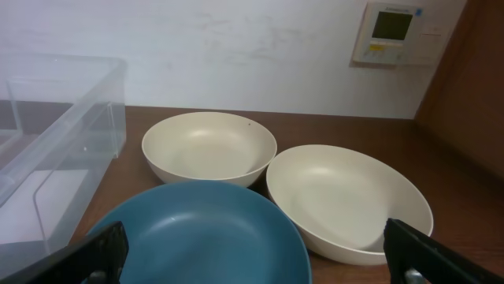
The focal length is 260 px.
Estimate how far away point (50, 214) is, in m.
0.223
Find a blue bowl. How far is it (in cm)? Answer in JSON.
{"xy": [210, 235], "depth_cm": 28.7}
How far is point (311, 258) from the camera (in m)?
0.284
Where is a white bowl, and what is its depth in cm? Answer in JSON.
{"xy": [214, 146], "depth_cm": 46.3}
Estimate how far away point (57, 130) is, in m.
0.213
